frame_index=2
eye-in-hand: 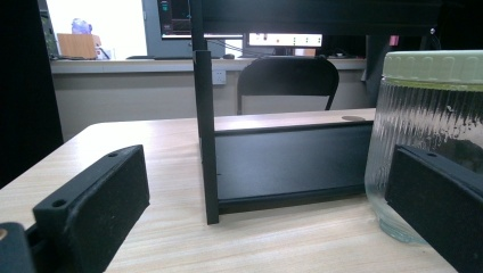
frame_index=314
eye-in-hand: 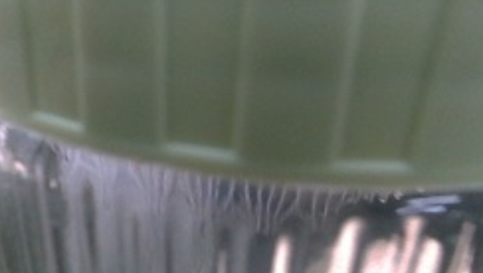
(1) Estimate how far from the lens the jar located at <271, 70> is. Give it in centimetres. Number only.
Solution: 4.2
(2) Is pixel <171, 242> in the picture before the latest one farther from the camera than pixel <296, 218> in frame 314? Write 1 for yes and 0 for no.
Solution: 1
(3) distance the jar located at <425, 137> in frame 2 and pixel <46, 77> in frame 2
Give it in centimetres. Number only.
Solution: 126.3
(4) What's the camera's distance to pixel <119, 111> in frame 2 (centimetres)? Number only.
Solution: 148.0
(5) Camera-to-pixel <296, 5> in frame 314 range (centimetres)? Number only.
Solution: 4.0
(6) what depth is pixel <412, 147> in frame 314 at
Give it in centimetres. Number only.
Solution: 4.6
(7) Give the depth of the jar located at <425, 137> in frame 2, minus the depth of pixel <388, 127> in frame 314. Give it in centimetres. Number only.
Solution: 10.5
